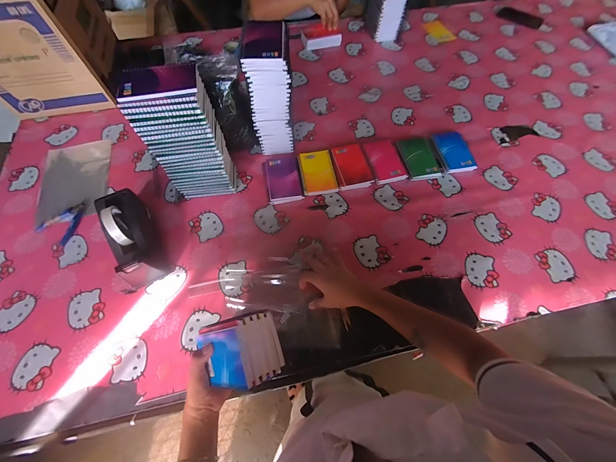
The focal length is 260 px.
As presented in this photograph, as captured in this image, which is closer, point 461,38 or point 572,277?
point 572,277

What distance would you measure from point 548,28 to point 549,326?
1481mm

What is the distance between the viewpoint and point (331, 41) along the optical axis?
98.4 centimetres

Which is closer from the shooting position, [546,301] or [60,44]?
[546,301]

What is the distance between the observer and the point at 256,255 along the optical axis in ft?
2.05

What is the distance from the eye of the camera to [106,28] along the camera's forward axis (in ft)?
2.82

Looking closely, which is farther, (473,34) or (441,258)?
(473,34)

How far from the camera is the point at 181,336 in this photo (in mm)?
542

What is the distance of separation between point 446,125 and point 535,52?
59.6cm

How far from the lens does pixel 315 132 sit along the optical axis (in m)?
0.80

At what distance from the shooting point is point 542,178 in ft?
2.44

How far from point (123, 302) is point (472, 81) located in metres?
1.24

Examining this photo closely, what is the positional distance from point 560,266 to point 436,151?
413 mm

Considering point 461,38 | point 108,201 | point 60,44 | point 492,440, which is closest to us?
point 492,440

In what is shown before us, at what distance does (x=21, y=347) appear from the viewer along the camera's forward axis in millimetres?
535

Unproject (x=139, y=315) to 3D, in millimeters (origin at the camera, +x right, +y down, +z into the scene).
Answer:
(-361, 180, 560)

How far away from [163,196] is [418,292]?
2.226 feet

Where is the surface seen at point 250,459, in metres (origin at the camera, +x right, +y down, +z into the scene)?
(-0.255, 1.020, 1.168)

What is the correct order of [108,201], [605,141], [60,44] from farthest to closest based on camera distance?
[605,141]
[60,44]
[108,201]

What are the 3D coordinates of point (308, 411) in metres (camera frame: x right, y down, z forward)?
(0.000, 0.302, 0.438)

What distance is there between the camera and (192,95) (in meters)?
0.46

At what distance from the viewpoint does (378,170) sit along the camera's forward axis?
709 mm

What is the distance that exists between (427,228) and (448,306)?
18.9 centimetres
